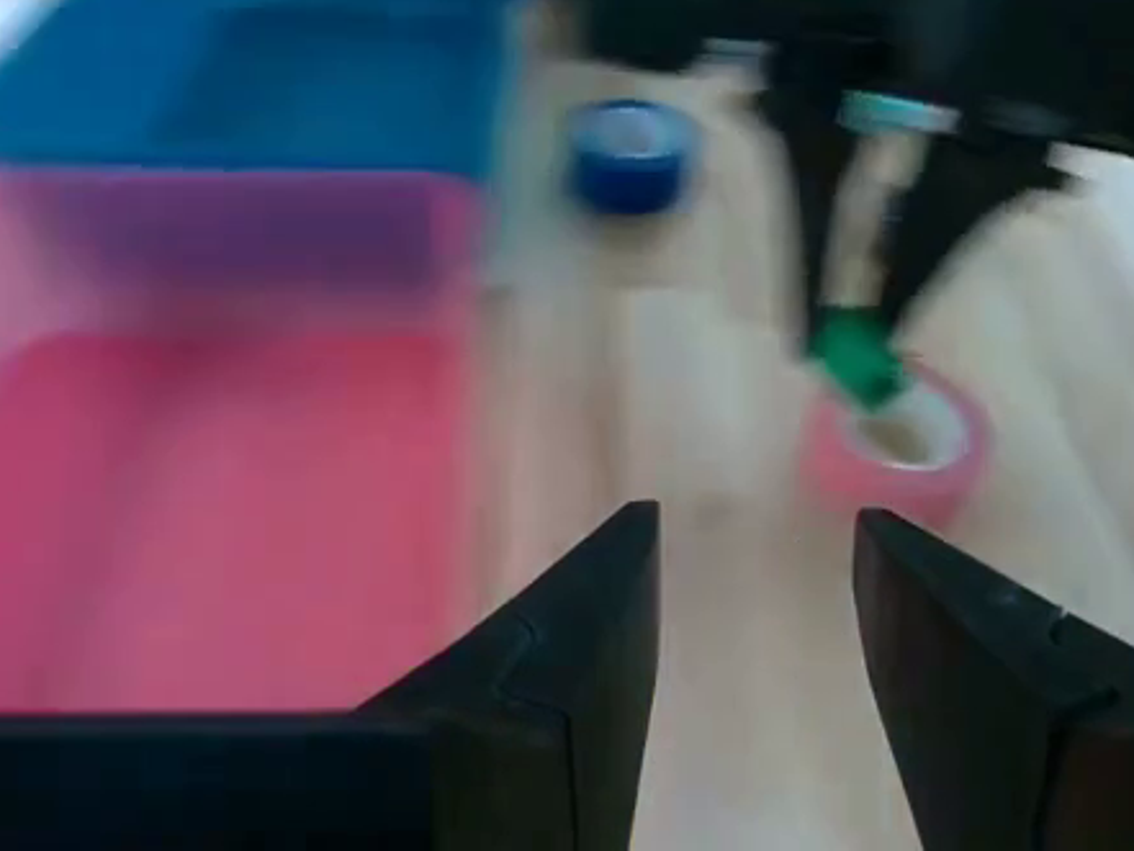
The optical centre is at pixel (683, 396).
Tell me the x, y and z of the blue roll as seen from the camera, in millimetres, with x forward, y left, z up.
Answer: 375, 27, 109
